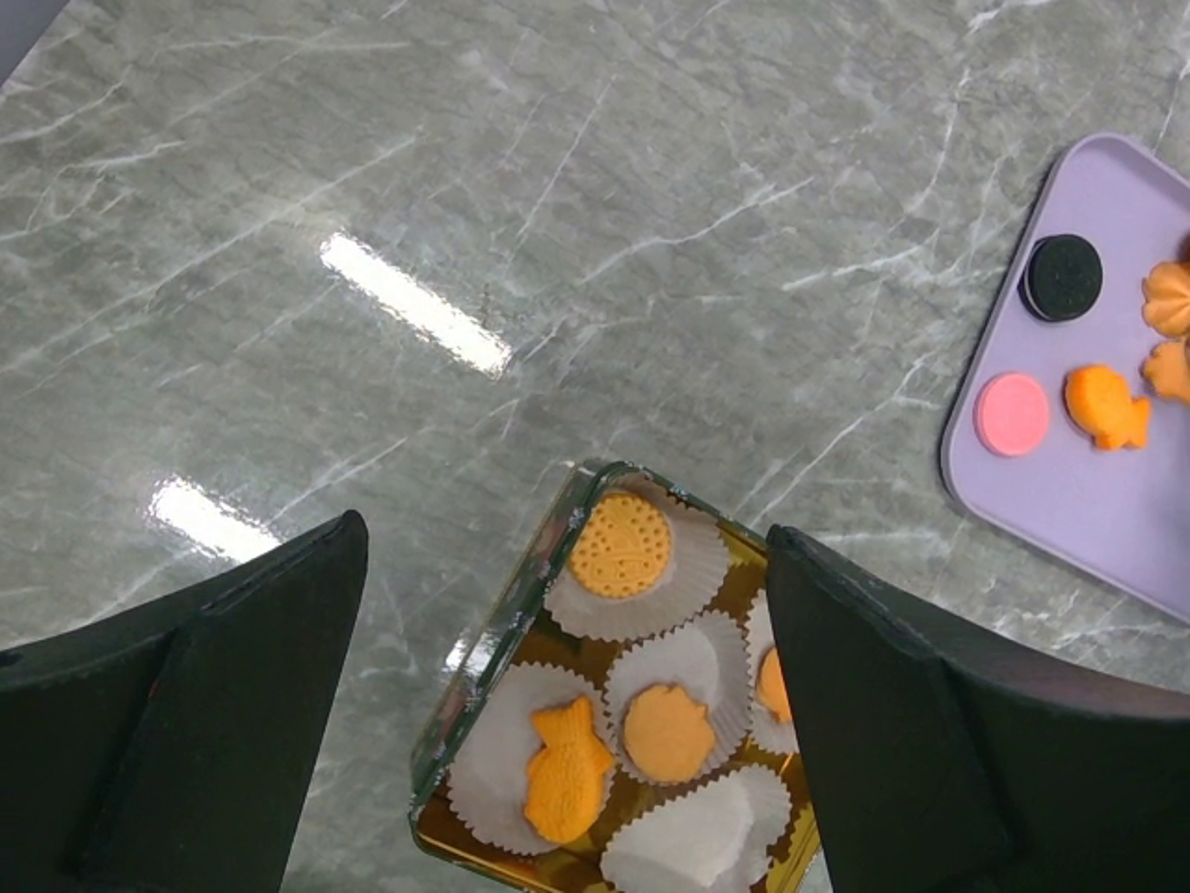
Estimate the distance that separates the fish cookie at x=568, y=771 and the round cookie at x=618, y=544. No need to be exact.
~0.10 m
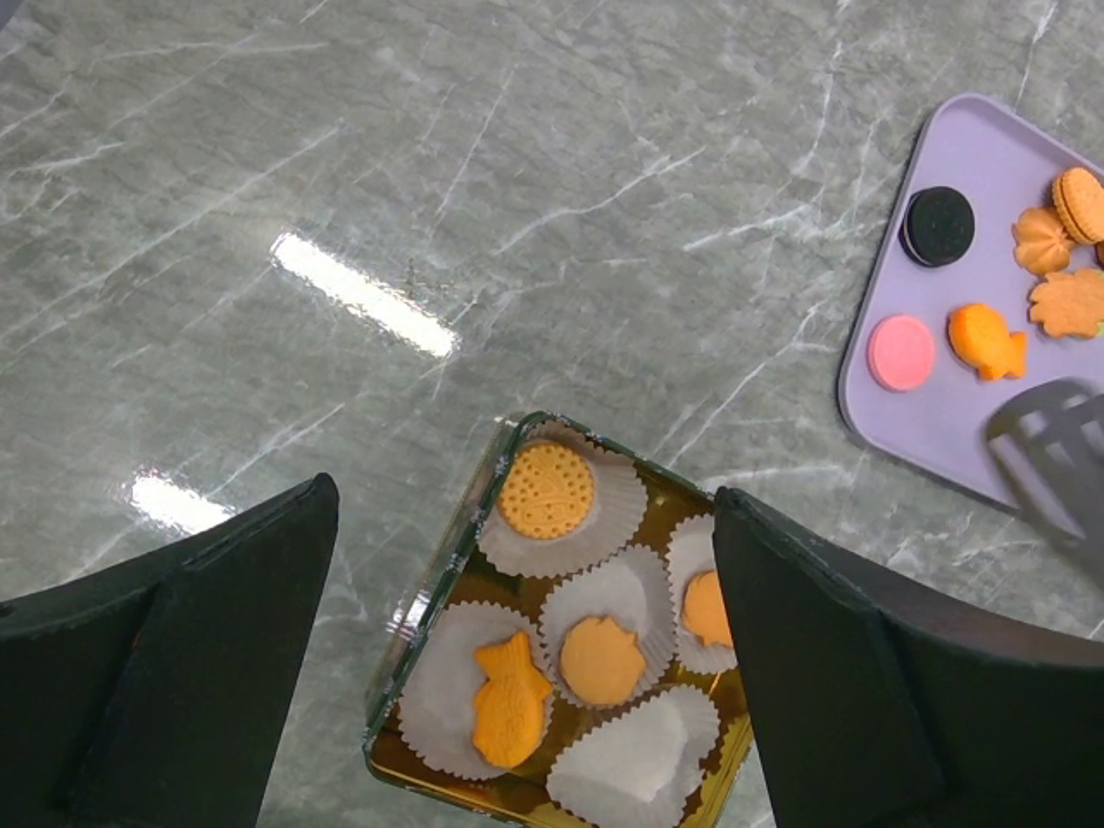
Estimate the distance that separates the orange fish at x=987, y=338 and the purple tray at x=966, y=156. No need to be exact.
~0.11 m
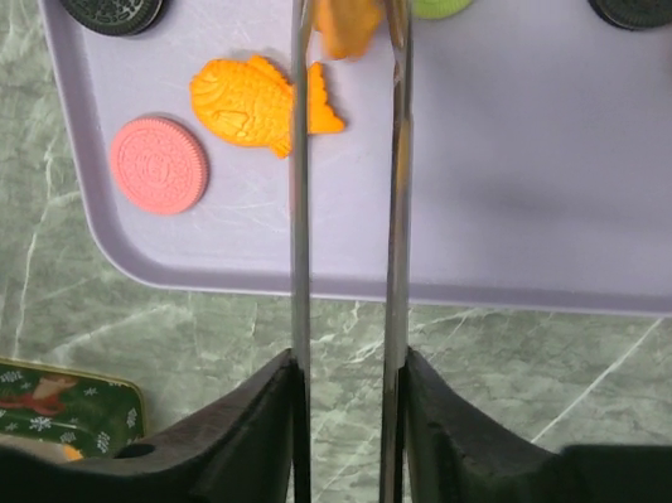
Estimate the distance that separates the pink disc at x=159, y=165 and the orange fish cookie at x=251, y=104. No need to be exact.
~0.06 m
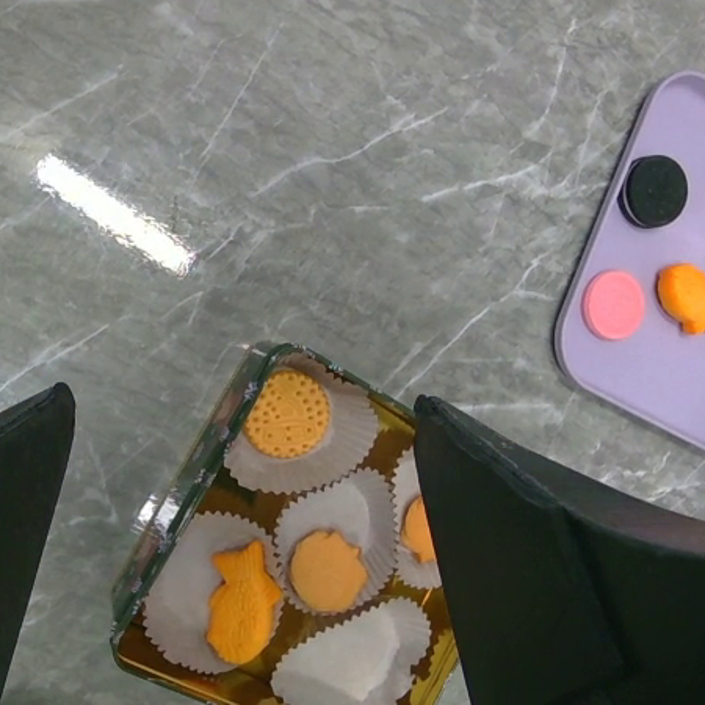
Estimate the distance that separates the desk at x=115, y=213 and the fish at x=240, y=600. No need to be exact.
~0.21 m
